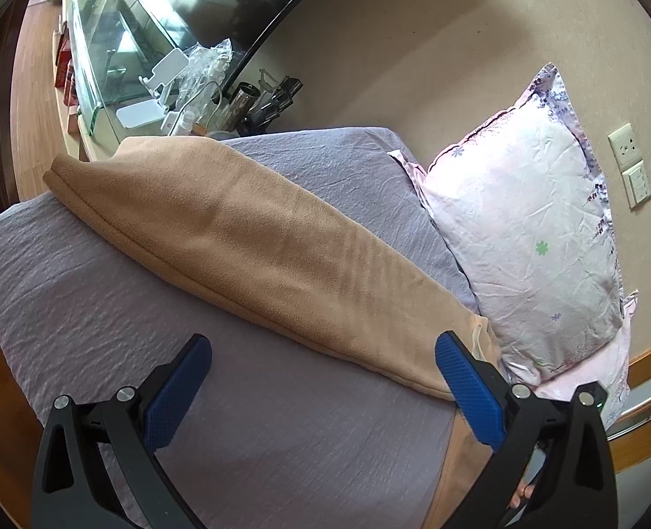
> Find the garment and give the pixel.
<259, 244>
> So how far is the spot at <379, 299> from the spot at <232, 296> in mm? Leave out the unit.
114
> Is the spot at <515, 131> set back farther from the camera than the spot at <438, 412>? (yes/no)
yes
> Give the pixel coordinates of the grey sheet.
<259, 434>
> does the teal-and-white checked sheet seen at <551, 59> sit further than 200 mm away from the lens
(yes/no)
teal-and-white checked sheet not visible
